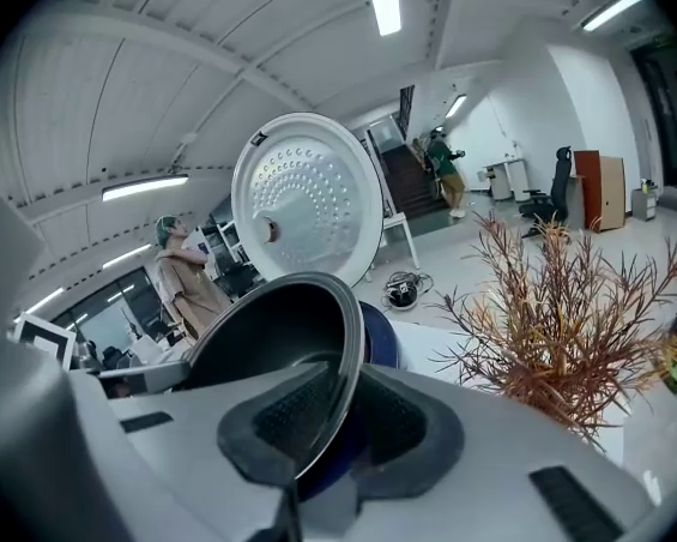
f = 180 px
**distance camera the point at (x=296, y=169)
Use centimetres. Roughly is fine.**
22cm

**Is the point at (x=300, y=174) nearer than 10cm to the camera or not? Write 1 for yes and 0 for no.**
0

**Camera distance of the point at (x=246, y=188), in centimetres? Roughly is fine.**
27cm

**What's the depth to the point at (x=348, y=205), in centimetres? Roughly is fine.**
21cm

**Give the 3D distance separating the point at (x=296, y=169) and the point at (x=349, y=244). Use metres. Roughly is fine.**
0.12m

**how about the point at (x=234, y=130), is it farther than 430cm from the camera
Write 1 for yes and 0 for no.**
0

